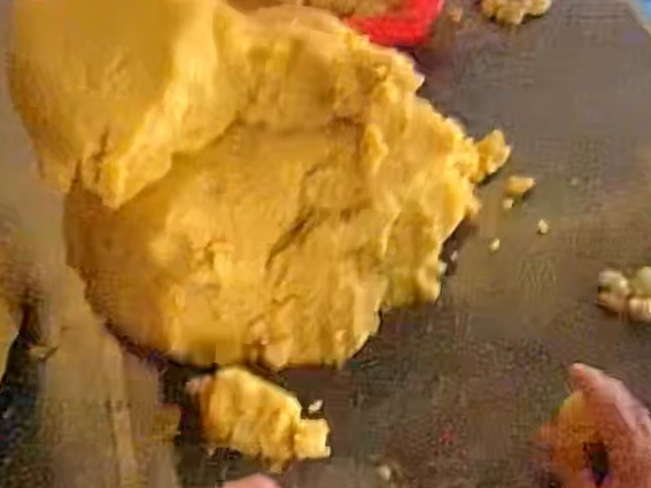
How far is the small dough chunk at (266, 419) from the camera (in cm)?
52.7
